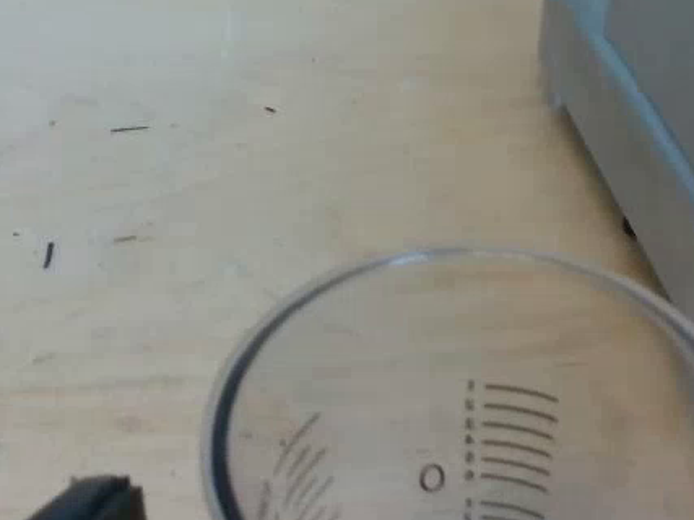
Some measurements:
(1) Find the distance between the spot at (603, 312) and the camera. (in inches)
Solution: 4.5 in
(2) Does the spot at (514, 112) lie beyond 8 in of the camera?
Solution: Yes
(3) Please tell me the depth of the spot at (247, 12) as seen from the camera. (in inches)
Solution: 16.6 in
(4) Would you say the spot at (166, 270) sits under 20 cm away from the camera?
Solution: No
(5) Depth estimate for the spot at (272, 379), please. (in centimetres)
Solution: 10.9 cm
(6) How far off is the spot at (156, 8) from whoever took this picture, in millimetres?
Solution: 426 mm
